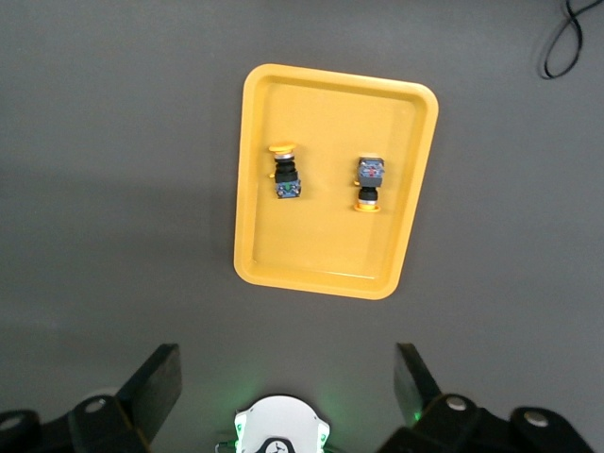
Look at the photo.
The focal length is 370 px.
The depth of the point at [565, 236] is 22.4 inches.
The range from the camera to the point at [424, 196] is 22.1 inches.
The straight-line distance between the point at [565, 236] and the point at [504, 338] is 8.0 inches.
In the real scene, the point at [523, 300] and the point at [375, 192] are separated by 12.9 inches, point to point.
